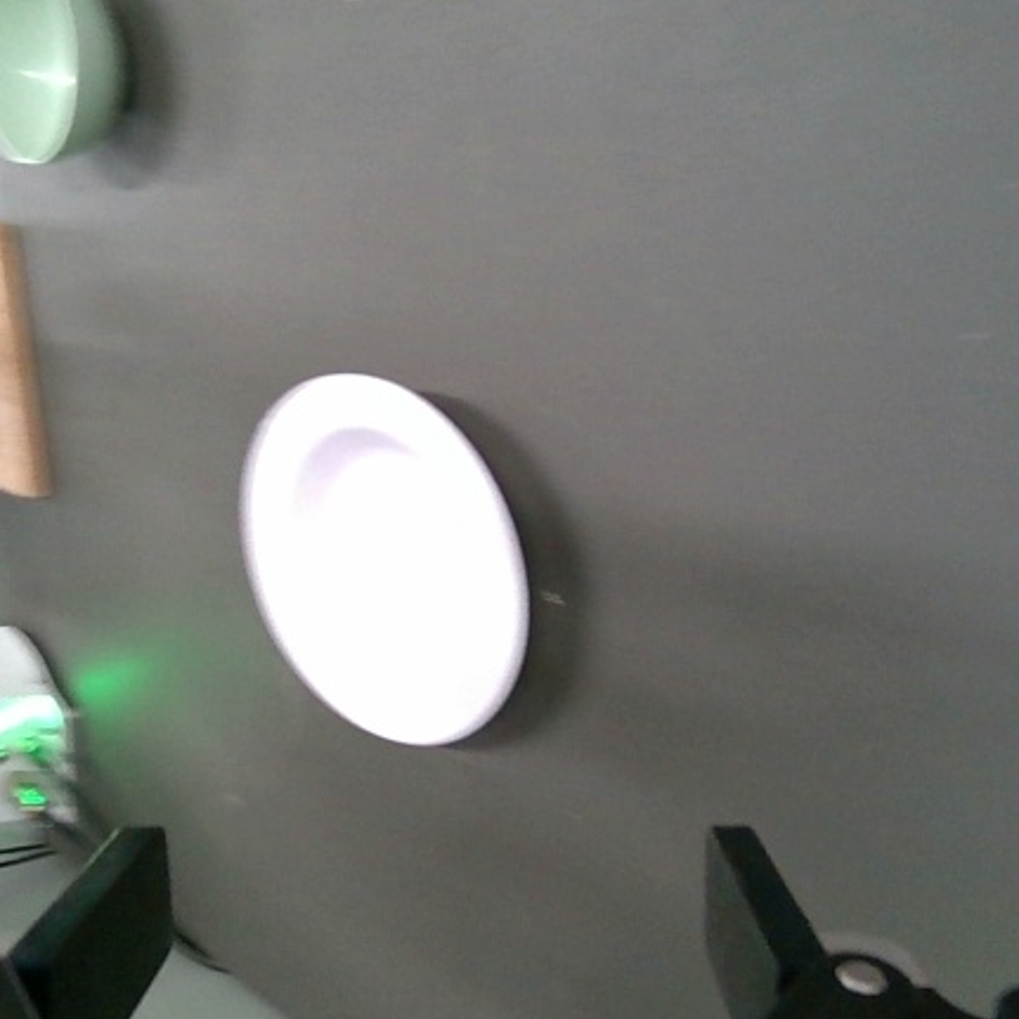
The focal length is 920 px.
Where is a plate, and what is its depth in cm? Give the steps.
Location: (386, 566)
Edge pixels: (322, 376), (445, 744)
Span in pixels = √((445 - 322)² + (744 - 376)²) = 388 px
Physical span ≈ 21.7 cm
Distance from the camera = focal length · physical span / span in pixels = 920 · 21.7 / 388 = 51.5 cm
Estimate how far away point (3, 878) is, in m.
0.953
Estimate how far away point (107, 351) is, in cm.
70.7
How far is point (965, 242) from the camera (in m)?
0.327
